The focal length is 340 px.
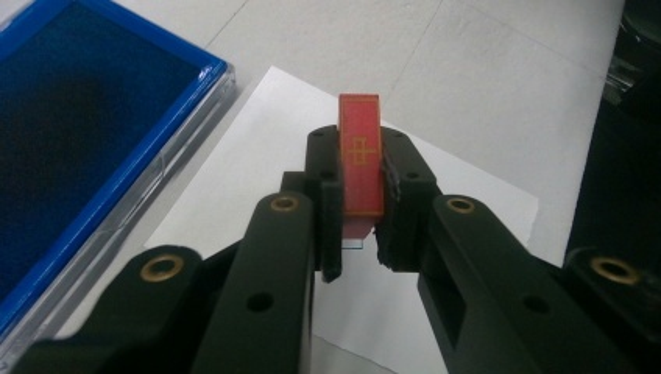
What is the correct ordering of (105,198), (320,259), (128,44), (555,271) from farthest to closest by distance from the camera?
(128,44), (105,198), (320,259), (555,271)

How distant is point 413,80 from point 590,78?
11.2 centimetres

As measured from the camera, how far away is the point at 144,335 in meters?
0.048

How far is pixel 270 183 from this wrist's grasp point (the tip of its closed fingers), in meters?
0.052

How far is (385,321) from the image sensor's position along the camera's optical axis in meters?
0.137

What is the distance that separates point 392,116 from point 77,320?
0.157 metres

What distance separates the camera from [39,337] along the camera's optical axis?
119 millimetres

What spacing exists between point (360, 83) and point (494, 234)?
123 mm

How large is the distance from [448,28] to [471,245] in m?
0.171

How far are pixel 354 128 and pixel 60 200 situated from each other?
10.9 centimetres

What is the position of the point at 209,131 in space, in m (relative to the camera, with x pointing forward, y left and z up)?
(0.153, 0.055, 0.025)

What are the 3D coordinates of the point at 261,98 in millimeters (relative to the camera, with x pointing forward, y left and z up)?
(162, 33, 42)

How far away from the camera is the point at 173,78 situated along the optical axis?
0.144m

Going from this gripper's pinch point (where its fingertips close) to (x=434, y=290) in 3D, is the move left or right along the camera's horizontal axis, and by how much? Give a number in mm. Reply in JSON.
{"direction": "right", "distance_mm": 20}

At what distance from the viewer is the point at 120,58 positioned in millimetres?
144

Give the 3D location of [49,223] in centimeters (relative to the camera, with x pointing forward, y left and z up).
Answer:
(11.8, 9.9, -1.3)

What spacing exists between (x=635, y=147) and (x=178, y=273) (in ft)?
0.781

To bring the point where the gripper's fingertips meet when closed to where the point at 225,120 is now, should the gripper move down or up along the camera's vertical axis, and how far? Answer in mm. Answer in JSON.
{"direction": "up", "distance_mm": 26}

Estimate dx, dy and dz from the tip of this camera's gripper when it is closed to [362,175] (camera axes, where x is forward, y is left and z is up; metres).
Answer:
(-0.008, -0.005, -0.001)

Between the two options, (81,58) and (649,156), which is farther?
(649,156)

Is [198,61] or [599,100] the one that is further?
[599,100]

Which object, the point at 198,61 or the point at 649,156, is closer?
the point at 198,61

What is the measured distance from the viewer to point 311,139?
10.7 cm

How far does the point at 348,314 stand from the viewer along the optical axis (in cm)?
13.5

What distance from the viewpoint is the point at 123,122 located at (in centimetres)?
13.4

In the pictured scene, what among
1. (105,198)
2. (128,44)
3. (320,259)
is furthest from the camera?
(128,44)

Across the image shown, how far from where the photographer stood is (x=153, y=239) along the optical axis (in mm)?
134
